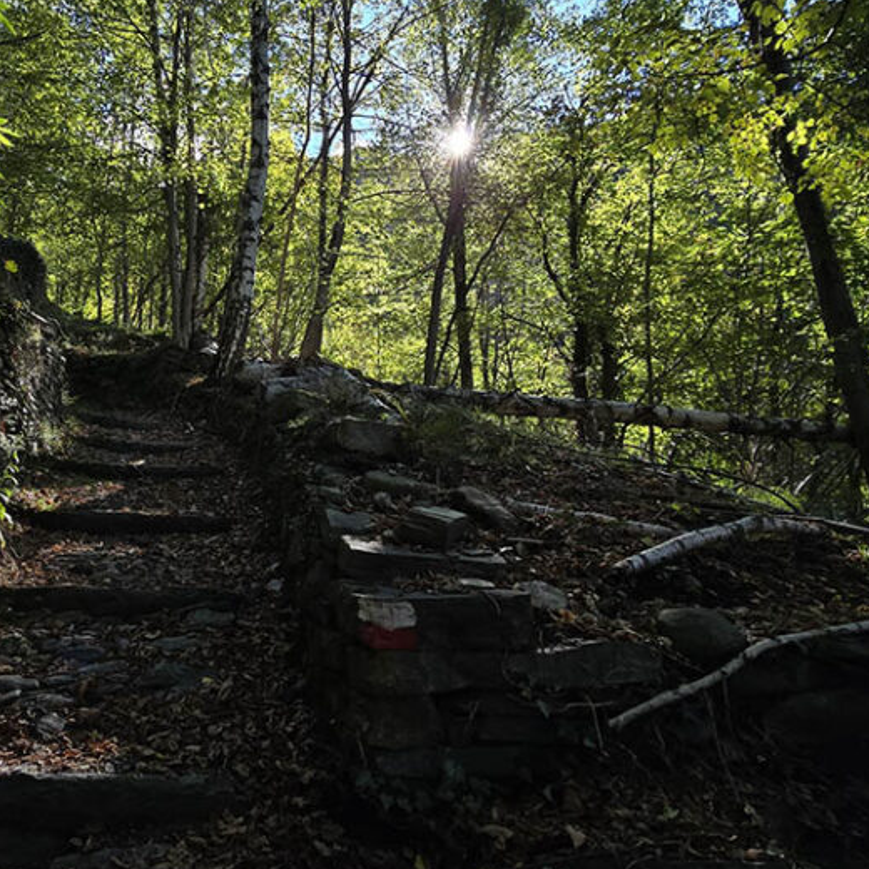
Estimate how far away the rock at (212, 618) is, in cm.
435.2
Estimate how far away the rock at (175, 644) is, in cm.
405.5
